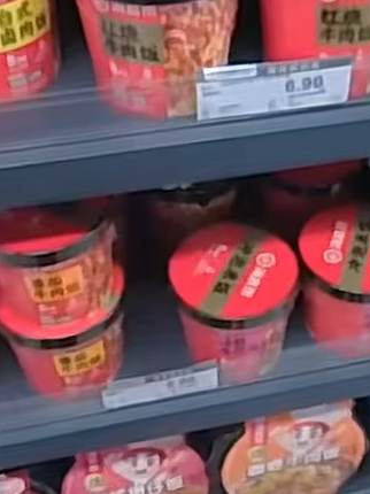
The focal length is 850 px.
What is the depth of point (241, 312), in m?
0.720
